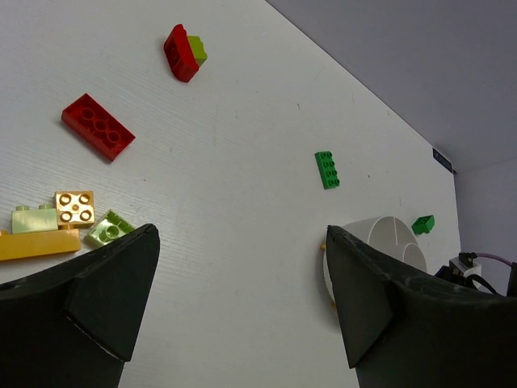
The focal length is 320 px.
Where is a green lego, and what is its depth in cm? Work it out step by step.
Location: (324, 158)
Edges: (322, 151), (332, 187)
Size in the image = sqrt((332 - 322)**2 + (187 - 151)**2) = 37 px
True size ~ 6.3 cm
Distance = focal length * true size / size in the image = 320 * 6.3 / 37 = 54.5 cm
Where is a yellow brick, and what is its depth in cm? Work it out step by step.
Location: (54, 242)
Edges: (39, 232), (40, 255)
Size in the image = sqrt((40 - 39)**2 + (255 - 232)**2) = 23 px
True size ~ 1.9 cm
Distance = focal length * true size / size in the image = 320 * 1.9 / 23 = 26.4 cm
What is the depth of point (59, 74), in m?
0.33
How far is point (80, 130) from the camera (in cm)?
31.4
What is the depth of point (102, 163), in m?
0.33
